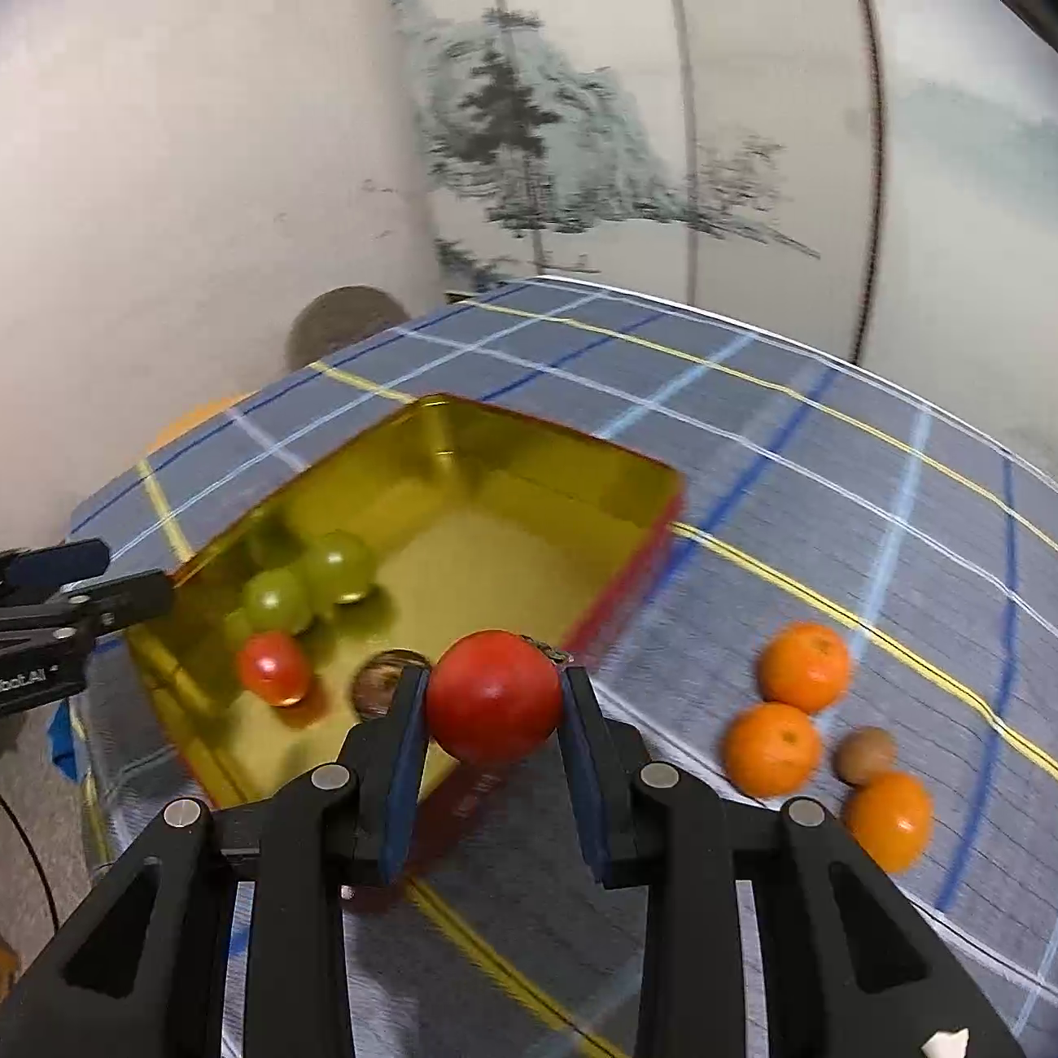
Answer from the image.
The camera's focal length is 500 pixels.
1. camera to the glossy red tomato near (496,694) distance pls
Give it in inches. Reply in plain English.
The distance between the lens and the glossy red tomato near (496,694) is 3.9 in.
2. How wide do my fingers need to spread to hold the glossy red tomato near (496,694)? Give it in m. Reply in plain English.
To fit around the glossy red tomato near (496,694), the fingers should spread 0.029 m.
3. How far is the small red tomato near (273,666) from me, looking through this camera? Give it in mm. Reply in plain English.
The small red tomato near (273,666) sits 200 mm from the camera.
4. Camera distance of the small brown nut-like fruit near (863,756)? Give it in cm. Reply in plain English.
Looking through the camera, the small brown nut-like fruit near (863,756) is about 14.1 cm away.
